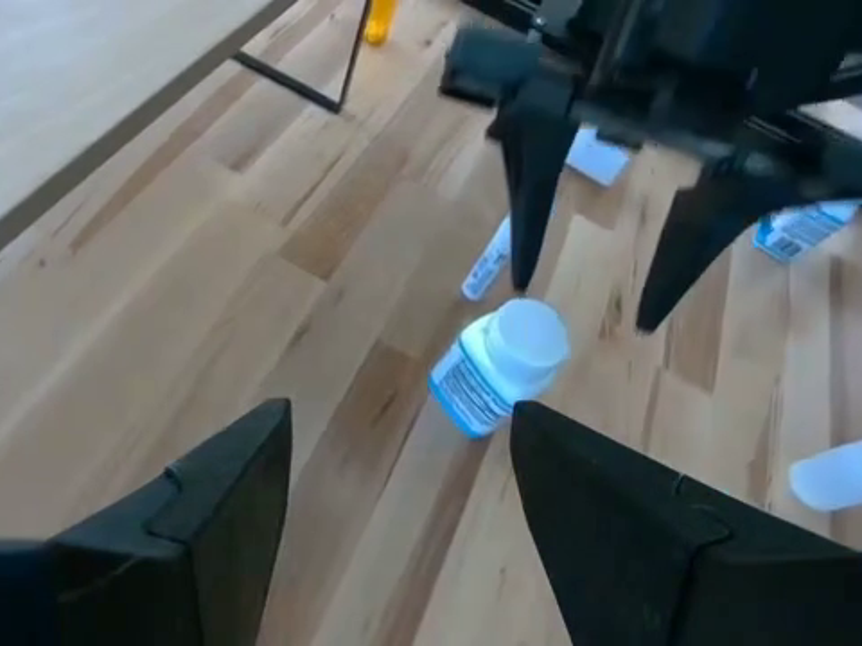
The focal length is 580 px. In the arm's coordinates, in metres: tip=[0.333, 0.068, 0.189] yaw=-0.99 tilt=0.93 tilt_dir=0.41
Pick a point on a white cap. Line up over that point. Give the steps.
White cap: pixel (528, 349)
Going straight down, the gripper lands at: (287, 589)
Error right in the picture ≈ 0.100 m
Error up in the picture ≈ 0.098 m
Picture right, in the arm's axes = (cos(yaw), sin(yaw)) = (cos(-0.99), sin(-0.99)) = (0.549, -0.836)
Picture up, in the arm's axes = (-sin(yaw), cos(yaw)) = (0.836, 0.549)
Move = error right × picture right + error up × picture up = 0.100 × (0.549, -0.836) + 0.098 × (0.836, 0.549) = (0.137, -0.030) m
New position = tip + move = (0.333, 0.068) + (0.137, -0.030) = (0.470, 0.038) m
Length of the move = √(0.137² + (-0.030)²) = 0.140 m
Lined up already (within 0.02 m)? 0.140 ≥ 0.02, so no
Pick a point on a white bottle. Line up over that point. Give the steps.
White bottle: pixel (496, 368)
Going straight down, the gripper lands at: (287, 589)
Error right in the picture ≈ 0.090 m
Error up in the picture ≈ 0.095 m
Picture right, in the arm's axes = (cos(yaw), sin(yaw)) = (cos(-0.99), sin(-0.99)) = (0.549, -0.836)
Picture up, in the arm's axes = (-sin(yaw), cos(yaw)) = (0.836, 0.549)
Move = error right × picture right + error up × picture up = 0.090 × (0.549, -0.836) + 0.095 × (0.836, 0.549) = (0.129, -0.023) m
New position = tip + move = (0.333, 0.068) + (0.129, -0.023) = (0.462, 0.045) m
Length of the move = √(0.129² + (-0.023)²) = 0.131 m
Lined up already (within 0.02 m)? 0.131 ≥ 0.02, so no
